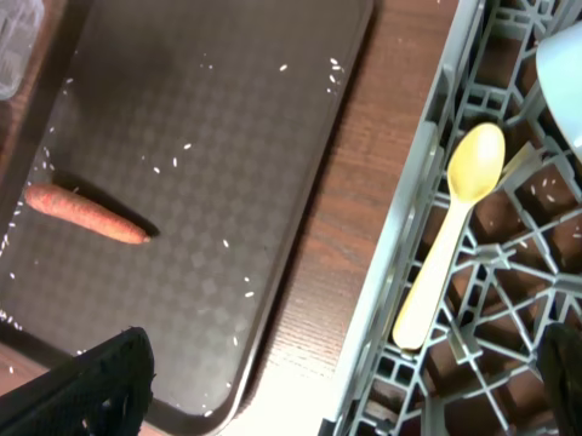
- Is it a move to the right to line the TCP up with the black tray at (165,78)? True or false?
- false
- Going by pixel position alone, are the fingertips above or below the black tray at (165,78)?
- In the image, the fingertips are below the black tray at (165,78).
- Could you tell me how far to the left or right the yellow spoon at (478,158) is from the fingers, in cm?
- I'd say 9.0 cm to the right.
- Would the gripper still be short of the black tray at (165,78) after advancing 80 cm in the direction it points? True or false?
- false
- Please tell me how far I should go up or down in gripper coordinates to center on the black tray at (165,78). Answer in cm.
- The gripper should go 3.8 cm up.
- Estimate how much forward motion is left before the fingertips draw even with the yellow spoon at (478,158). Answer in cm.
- Around 17.7 cm to go.
